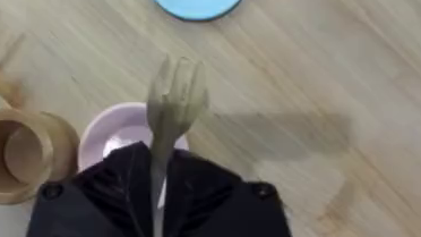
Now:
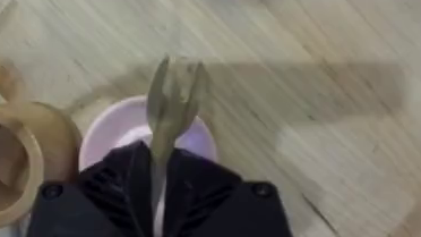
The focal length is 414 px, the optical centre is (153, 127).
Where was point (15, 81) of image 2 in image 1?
[24, 97]
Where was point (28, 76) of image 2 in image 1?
[35, 92]
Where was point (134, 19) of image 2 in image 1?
[118, 45]
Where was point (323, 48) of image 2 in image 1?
[264, 62]
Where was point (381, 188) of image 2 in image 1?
[318, 168]
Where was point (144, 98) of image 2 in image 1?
[131, 104]
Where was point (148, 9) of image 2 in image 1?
[129, 37]
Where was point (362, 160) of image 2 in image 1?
[301, 147]
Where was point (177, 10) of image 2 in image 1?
[151, 37]
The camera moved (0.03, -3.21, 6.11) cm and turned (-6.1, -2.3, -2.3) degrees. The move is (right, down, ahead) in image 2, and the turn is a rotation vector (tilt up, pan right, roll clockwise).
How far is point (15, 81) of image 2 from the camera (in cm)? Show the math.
Same point in image 1: (24, 97)
Lens distortion: small
Without the rotation = (24, 97) rotated by (6.1, 2.3, 2.3) degrees = (43, 48)
Parallax in y = 48 - 81 = -33 px
Pixels from centre = 48 - 127 = -79 px
Depth = (focal length * move down - pixels from centre * move ahead) / parallax = (414 * (-3.21) - (-79) * 6.11) / (-33) = (-1328.94 - (-482.69)) / (-33) = -846.25 / (-33) = 25.6 cm
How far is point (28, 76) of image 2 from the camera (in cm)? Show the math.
Same point in image 1: (35, 92)
Lens distortion: small
Without the rotation = (35, 92) rotated by (6.1, 2.3, 2.3) degrees = (54, 43)
Parallax in y = 43 - 76 = -33 px
Pixels from centre = 43 - 127 = -84 px
Depth = (focal length * move down - pixels from centre * move ahead) / parallax = (414 * (-3.21) - (-84) * 6.11) / (-33) = (-1328.94 - (-513.24)) / (-33) = -815.7 / (-33) = 24.7 cm
